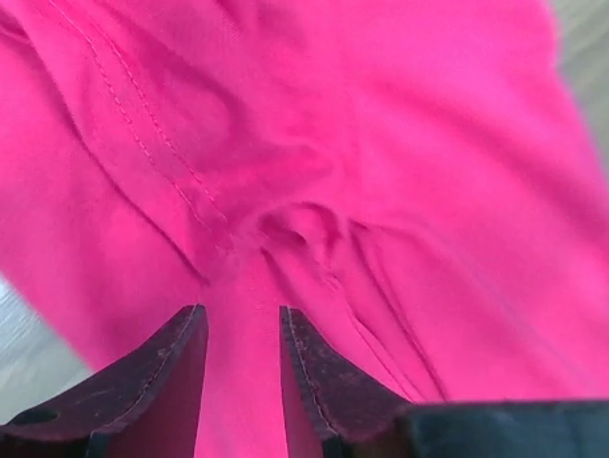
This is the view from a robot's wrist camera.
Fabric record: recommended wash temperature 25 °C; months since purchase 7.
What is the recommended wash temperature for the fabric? 25 °C
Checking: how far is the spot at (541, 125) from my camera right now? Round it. That's 0.22 m.
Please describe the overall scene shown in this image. A bright pink piece of fabric with folds and stitched seams lies spread over a greyish surface and fills most of the view. Two dark gripper fingers extend into the view from the bottom edge, with a gap between them.
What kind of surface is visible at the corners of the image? A greyish, streaked surface
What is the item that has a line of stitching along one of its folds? It is a piece of bright pink fabric, possibly a garment.
